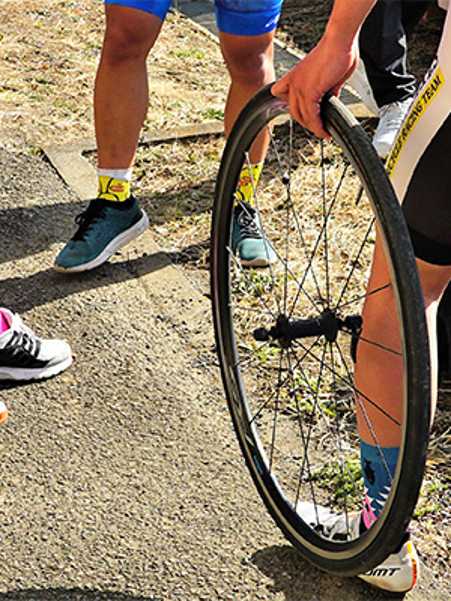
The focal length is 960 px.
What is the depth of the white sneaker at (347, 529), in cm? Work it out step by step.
Edges: (295, 508), (418, 577)
Real size across the line of sight ≈ 29.6 cm
Size in pixels = √((418 - 295)² + (577 - 508)²) = 141 px
Depth = focal length × real size / size in pixels = 960 × 29.6 / 141 = 201.5 cm
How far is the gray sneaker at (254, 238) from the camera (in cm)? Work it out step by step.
Edges: (236, 200), (265, 266)
Real size across the line of sight ≈ 24.8 cm
Size in pixels = √((265 - 236)² + (266 - 200)²) = 72 px
Depth = focal length × real size / size in pixels = 960 × 24.8 / 72 = 330.7 cm
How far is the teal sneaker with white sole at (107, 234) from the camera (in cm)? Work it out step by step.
Edges: (54, 265), (138, 200)
Real size across the line of sight ≈ 35.6 cm
Size in pixels = √((138 - 54)² + (265 - 200)²) = 106 px
Depth = focal length × real size / size in pixels = 960 × 35.6 / 106 = 322.4 cm
